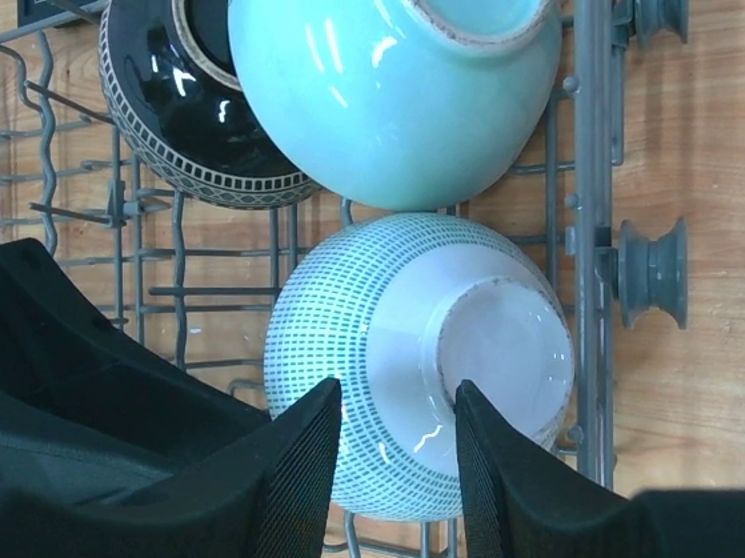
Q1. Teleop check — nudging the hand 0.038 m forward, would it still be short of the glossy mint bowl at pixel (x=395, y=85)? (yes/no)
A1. yes

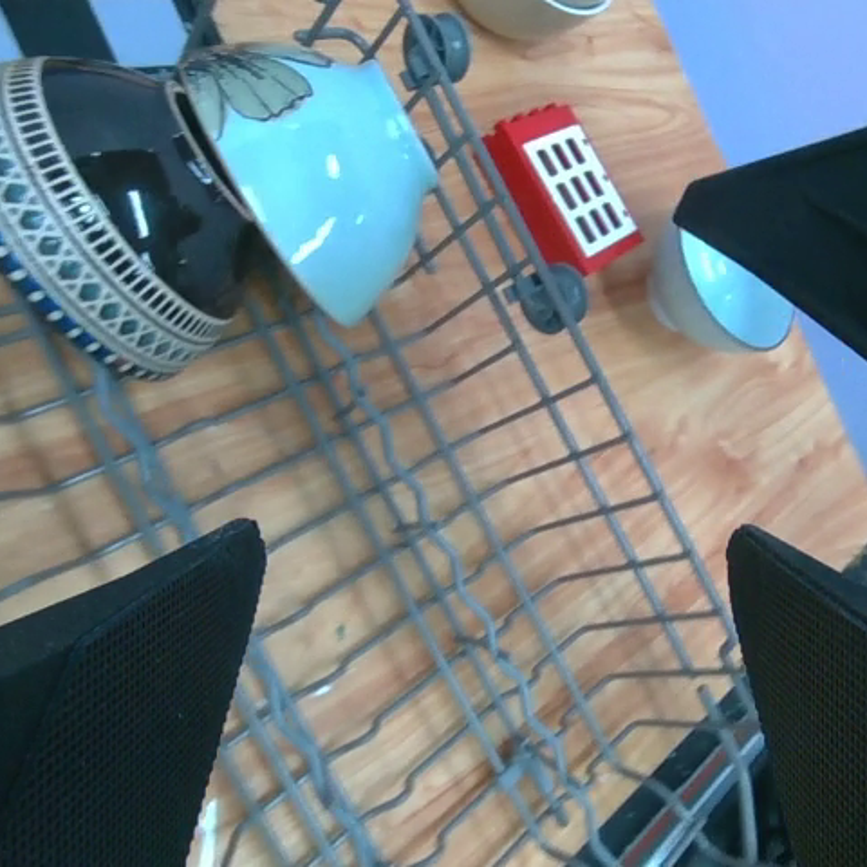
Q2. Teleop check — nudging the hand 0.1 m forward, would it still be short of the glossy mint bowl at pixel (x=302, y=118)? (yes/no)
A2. yes

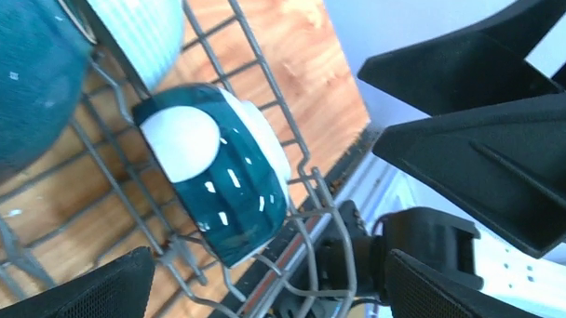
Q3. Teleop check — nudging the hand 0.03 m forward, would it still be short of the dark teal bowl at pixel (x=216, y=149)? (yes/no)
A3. yes

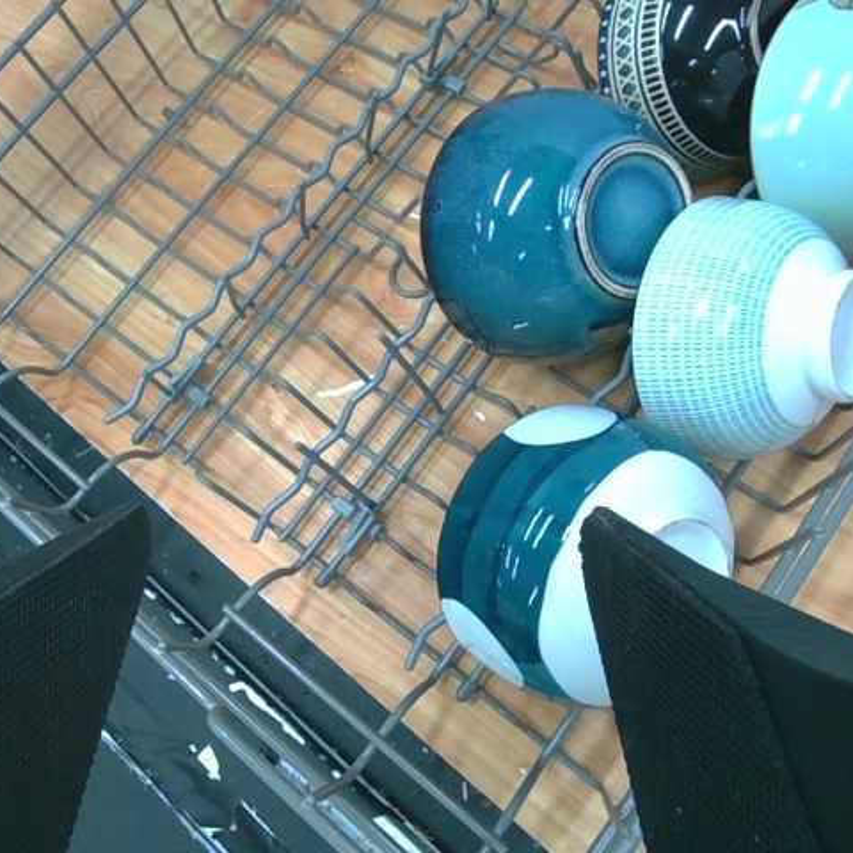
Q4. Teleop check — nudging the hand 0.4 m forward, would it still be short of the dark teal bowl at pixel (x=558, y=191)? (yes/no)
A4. no

